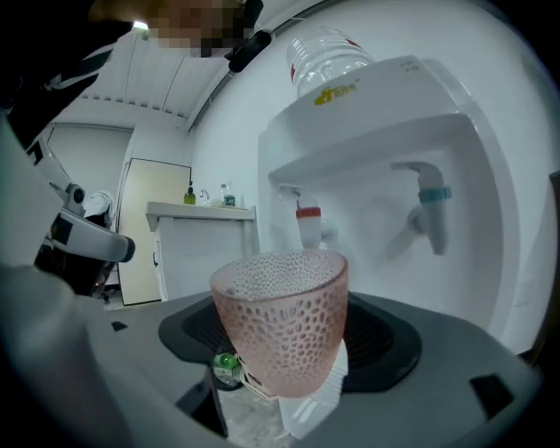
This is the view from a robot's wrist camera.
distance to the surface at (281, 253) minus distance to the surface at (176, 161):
-1.542 meters
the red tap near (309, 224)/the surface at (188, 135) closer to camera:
the red tap near (309, 224)
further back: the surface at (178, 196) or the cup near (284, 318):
the surface at (178, 196)
